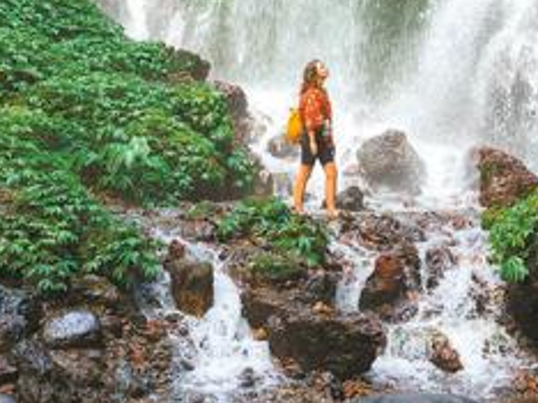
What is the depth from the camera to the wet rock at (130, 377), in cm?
678.5
